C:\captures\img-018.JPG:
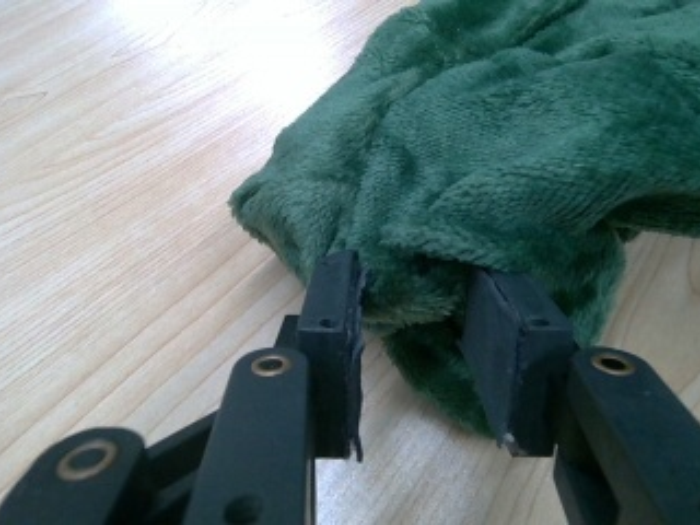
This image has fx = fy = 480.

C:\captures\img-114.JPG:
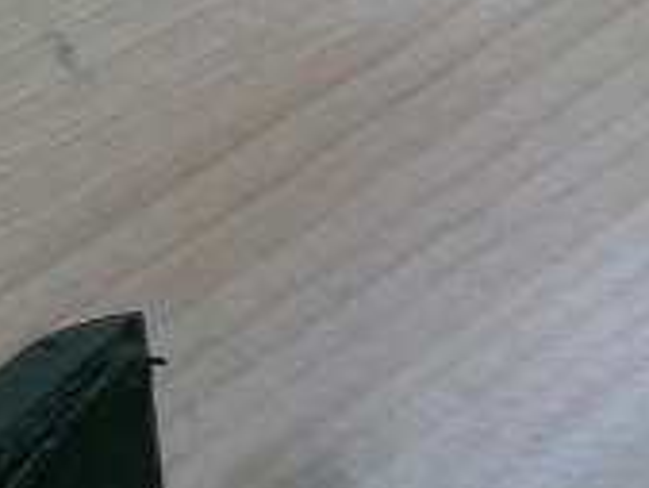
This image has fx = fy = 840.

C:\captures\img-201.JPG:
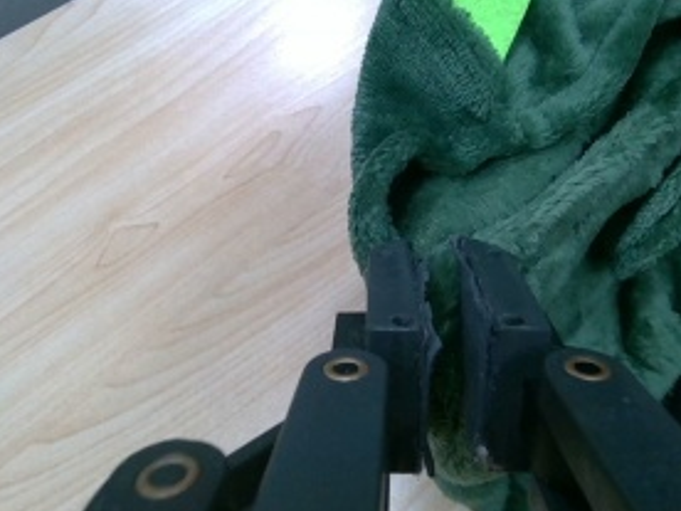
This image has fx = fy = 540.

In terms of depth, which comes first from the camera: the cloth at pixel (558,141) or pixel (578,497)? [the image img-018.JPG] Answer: Pixel (578,497)
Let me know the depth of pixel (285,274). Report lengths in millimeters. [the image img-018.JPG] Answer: 167 mm
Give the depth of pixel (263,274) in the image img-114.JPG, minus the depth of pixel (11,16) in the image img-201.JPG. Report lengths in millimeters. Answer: -1187 mm
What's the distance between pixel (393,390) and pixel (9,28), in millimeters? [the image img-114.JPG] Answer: 111 mm
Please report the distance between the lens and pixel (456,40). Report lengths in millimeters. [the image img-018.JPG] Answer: 137 mm
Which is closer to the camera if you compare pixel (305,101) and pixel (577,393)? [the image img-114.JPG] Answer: Pixel (577,393)
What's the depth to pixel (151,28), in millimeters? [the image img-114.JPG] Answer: 172 mm
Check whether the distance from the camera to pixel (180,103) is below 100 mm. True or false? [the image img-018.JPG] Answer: False
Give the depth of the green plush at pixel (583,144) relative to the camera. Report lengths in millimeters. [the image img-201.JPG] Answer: 119 mm
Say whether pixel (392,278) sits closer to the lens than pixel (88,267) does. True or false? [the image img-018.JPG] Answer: True
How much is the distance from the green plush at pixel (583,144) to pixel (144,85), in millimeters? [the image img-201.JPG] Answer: 253 mm
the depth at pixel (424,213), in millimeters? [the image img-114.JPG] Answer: 140 mm
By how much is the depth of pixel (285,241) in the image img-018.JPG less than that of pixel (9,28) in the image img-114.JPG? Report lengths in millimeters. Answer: 71 mm
